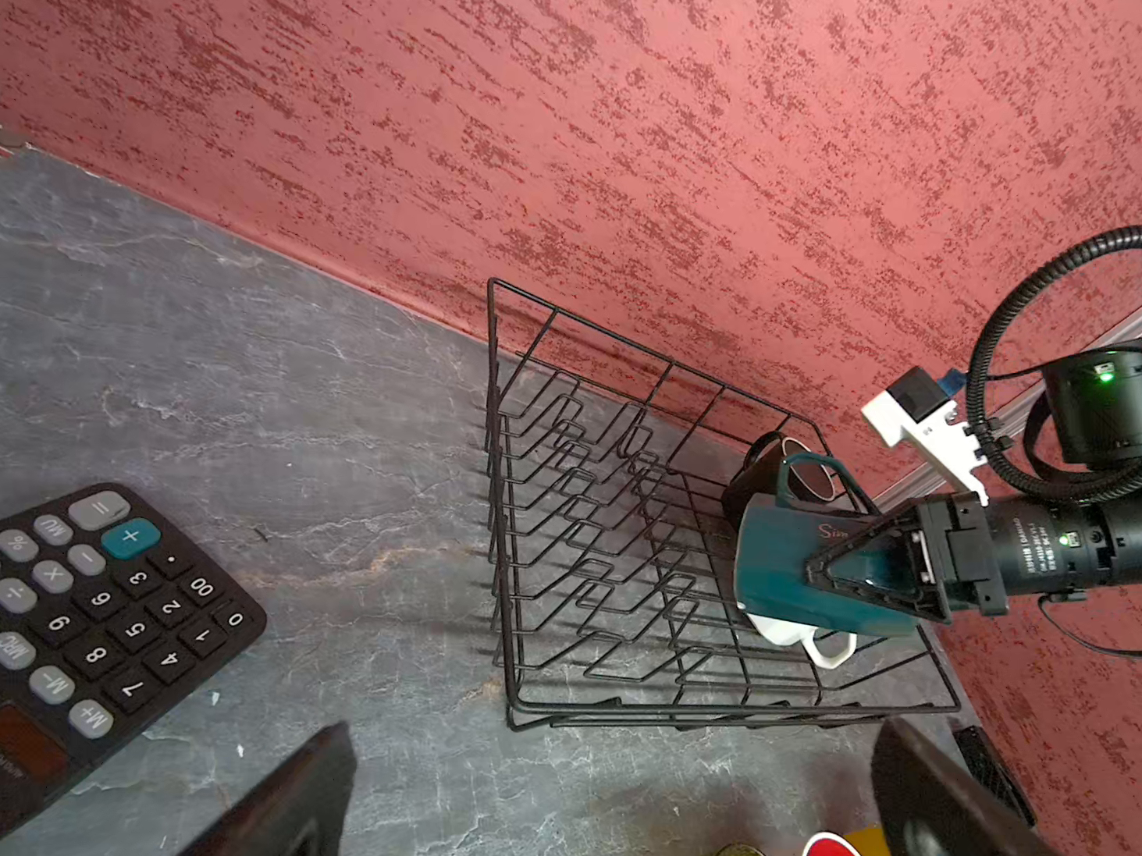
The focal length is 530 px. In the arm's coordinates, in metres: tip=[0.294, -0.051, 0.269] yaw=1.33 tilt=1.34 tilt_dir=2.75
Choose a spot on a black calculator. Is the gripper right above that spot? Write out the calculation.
Black calculator: at (31, 650)
Going straight down, the gripper lands: below the picture
Gap right in the picture ≈ -0.150 m
Gap up in the picture ≈ 0.083 m
Picture right, in the arm's axes = (cos(yaw), sin(yaw)) = (cos(1.33), sin(1.33)) = (0.238, 0.971)
Picture up, in the arm's axes = (-sin(yaw), cos(yaw)) = (-0.971, 0.238)
Move = gap right · picture right + gap up · picture up = -0.150 · (0.238, 0.971) + 0.083 · (-0.971, 0.238) = (-0.116, -0.126) m
Target = tip + move = (0.294, -0.051) + (-0.116, -0.126) = (0.178, -0.177) m
Distance to move = √((-0.116)² + (-0.126)²) = 0.171 m
Lined up (within 0.02 m)? 0.171 ≥ 0.02, so no
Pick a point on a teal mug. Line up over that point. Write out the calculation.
Teal mug: at (777, 570)
Going straight down, the gripper lands: below the picture
Gap right in the picture ≈ 0.201 m
Gap up in the picture ≈ 0.177 m
Picture right, in the arm's axes = (cos(yaw), sin(yaw)) = (cos(1.33), sin(1.33)) = (0.238, 0.971)
Picture up, in the arm's axes = (-sin(yaw), cos(yaw)) = (-0.971, 0.238)
Move = gap right · picture right + gap up · picture up = 0.201 · (0.238, 0.971) + 0.177 · (-0.971, 0.238) = (-0.124, 0.237) m
Target = tip + move = (0.294, -0.051) + (-0.124, 0.237) = (0.170, 0.186) m
Distance to move = √((-0.124)² + 0.237²) = 0.267 m
Already lined up (within 0.02 m)? 0.267 ≥ 0.02, so no
